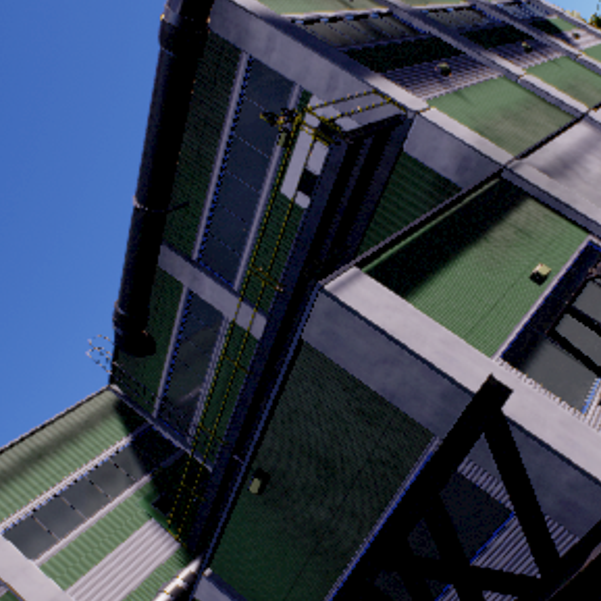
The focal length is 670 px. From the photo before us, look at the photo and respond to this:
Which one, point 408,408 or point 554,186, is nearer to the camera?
point 408,408

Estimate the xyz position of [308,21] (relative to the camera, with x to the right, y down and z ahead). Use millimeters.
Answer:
(339, -7833, 19762)

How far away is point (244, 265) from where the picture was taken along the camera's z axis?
21.4 m

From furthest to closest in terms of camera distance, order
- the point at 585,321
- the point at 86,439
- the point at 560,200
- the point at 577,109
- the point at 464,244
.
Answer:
the point at 86,439 > the point at 577,109 > the point at 560,200 > the point at 464,244 > the point at 585,321

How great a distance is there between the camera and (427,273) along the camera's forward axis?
11.0m

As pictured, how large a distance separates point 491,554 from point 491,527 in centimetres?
43

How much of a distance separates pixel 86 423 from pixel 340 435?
18.3 m

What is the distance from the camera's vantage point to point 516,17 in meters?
29.7

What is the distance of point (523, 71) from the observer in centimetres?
2274

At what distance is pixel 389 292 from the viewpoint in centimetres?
981

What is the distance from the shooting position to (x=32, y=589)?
67.6 ft

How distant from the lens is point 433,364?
8781 mm

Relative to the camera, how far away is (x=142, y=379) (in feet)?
87.7

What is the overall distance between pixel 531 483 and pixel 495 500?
99cm

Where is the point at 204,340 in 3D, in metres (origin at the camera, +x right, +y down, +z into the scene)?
(-3.30, 1.48, 23.95)

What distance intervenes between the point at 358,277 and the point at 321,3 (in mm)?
14551

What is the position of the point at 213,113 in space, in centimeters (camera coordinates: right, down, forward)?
(-240, -526, 1986)

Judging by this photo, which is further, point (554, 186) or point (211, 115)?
point (211, 115)

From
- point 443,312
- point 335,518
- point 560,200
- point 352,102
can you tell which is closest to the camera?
point 443,312

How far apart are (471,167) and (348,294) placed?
7.82 meters

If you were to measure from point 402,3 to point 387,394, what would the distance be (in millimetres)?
19128

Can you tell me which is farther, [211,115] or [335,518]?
[211,115]

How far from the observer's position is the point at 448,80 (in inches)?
780
